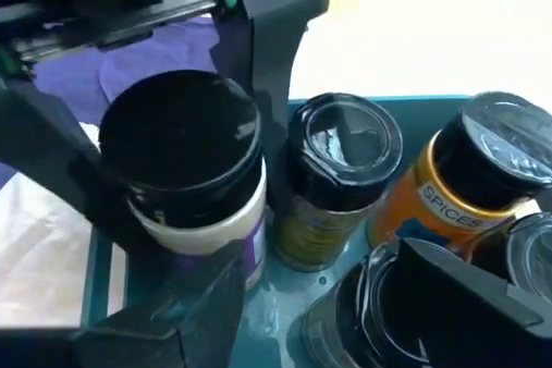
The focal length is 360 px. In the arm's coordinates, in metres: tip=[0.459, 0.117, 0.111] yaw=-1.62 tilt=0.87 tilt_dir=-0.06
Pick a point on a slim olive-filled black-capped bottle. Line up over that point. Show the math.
Slim olive-filled black-capped bottle: pixel (334, 179)
Where the gripper would land: (307, 316)
Gap right in the picture ≈ 0.006 m
Gap up in the picture ≈ 0.028 m
Picture right, in the arm's axes = (cos(yaw), sin(yaw)) = (cos(-1.62), sin(-1.62)) = (-0.049, -0.999)
Picture up, in the arm's axes = (-sin(yaw), cos(yaw)) = (0.999, -0.049)
Move = gap right × picture right + gap up × picture up = 0.006 × (-0.049, -0.999) + 0.028 × (0.999, -0.049) = (0.028, -0.007) m
New position = tip + move = (0.459, 0.117) + (0.028, -0.007) = (0.487, 0.110) m
Length of the move = √(0.028² + (-0.007)²) = 0.029 m
Lined up before moving (within 0.02 m)? 0.029 ≥ 0.02, so no
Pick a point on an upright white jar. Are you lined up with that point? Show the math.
Upright white jar: pixel (197, 179)
Where the gripper would land: (307, 316)
Gap right in the picture ≈ -0.034 m
Gap up in the picture ≈ 0.010 m
Picture right, in the arm's axes = (cos(yaw), sin(yaw)) = (cos(-1.62), sin(-1.62)) = (-0.049, -0.999)
Picture up, in the arm's axes = (-sin(yaw), cos(yaw)) = (0.999, -0.049)
Move = gap right × picture right + gap up × picture up = -0.034 × (-0.049, -0.999) + 0.010 × (0.999, -0.049) = (0.012, 0.033) m
New position = tip + move = (0.459, 0.117) + (0.012, 0.033) = (0.471, 0.150) m
Length of the move = √(0.012² + 0.033²) = 0.035 m
Lined up (within 0.02 m)? 0.035 ≥ 0.02, so no
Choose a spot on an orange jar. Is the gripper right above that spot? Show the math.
Orange jar: pixel (476, 179)
Where the gripper would land: (307, 316)
Gap right in the picture ≈ 0.061 m
Gap up in the picture ≈ 0.035 m
Picture right, in the arm's axes = (cos(yaw), sin(yaw)) = (cos(-1.62), sin(-1.62)) = (-0.049, -0.999)
Picture up, in the arm's axes = (-sin(yaw), cos(yaw)) = (0.999, -0.049)
Move = gap right × picture right + gap up × picture up = 0.061 × (-0.049, -0.999) + 0.035 × (0.999, -0.049) = (0.032, -0.063) m
New position = tip + move = (0.459, 0.117) + (0.032, -0.063) = (0.491, 0.054) m
Length of the move = √(0.032² + (-0.063)²) = 0.071 m
Lined up (within 0.02 m)? 0.071 ≥ 0.02, so no
